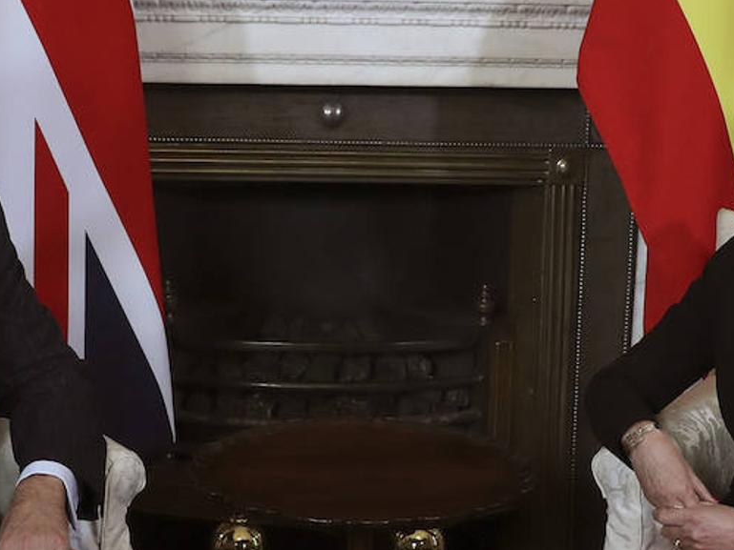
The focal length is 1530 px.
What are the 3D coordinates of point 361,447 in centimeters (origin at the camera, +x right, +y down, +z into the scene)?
(-1, 28, 247)

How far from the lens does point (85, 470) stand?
6.41 feet

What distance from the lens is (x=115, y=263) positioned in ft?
8.67

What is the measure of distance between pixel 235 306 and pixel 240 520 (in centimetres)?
80

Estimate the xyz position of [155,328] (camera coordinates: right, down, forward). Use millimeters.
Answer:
(-372, 94, 2677)

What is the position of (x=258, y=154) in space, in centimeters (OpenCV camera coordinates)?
(-21, -23, 297)

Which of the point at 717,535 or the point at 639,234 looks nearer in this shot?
the point at 717,535

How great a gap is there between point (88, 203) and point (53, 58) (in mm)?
249

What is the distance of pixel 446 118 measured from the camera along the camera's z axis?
2993 millimetres

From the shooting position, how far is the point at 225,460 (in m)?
2.38

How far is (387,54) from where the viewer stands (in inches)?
115

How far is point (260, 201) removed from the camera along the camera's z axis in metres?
3.34

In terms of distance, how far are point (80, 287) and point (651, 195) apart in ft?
3.32

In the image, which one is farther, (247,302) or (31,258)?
(247,302)

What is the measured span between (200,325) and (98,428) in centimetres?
120

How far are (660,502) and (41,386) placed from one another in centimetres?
84

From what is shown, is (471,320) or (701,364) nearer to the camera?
(701,364)

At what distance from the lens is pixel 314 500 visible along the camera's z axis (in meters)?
2.20

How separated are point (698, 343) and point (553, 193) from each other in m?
0.85

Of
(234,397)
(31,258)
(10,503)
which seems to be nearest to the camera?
(10,503)

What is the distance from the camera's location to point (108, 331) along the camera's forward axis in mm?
2664

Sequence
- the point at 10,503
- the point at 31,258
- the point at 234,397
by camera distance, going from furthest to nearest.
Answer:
the point at 234,397 → the point at 31,258 → the point at 10,503

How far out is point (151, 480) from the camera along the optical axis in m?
3.10
